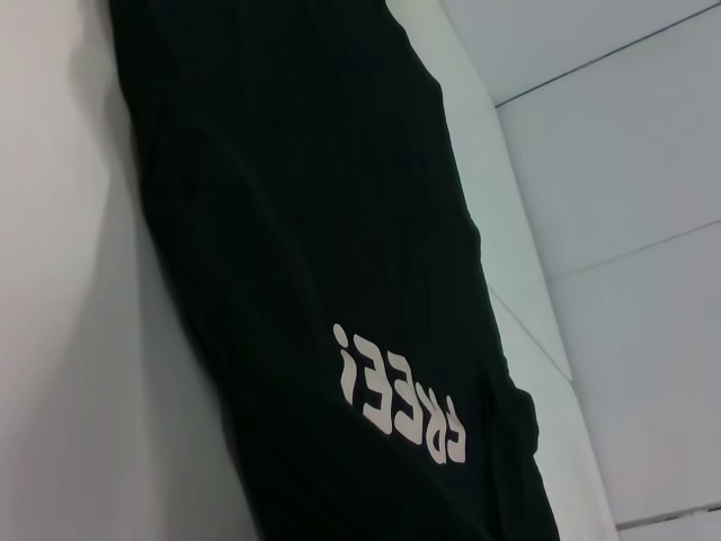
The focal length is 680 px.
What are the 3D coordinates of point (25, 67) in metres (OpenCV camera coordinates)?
(-0.105, -0.067, 0.223)

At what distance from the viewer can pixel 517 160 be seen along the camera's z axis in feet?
4.006

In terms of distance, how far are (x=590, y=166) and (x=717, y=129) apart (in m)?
0.188

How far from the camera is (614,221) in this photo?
1.086m

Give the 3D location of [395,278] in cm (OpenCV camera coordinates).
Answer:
(2.9, 0.3, 46.4)

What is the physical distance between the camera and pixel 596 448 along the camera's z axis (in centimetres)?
95.5

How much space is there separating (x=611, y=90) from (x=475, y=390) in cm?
83.0

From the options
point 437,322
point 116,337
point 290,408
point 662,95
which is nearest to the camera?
point 116,337

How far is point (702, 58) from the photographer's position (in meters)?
1.114

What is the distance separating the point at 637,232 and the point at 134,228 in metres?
0.966

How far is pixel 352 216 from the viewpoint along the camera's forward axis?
0.430m

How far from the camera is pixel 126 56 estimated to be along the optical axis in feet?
0.883

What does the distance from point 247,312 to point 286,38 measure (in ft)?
0.746

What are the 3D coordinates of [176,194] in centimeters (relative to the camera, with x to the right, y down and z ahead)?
(-6.6, -3.0, 25.7)

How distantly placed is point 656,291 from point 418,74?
0.519 metres

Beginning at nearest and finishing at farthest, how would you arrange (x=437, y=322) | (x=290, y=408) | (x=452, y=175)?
(x=290, y=408) → (x=437, y=322) → (x=452, y=175)

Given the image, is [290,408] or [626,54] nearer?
[290,408]

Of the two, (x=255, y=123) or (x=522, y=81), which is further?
(x=522, y=81)

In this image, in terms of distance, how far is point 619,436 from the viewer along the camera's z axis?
94.9 cm

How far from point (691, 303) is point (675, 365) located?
0.309 ft

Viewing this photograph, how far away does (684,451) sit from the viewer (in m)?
0.900

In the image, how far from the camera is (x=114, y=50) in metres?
0.270
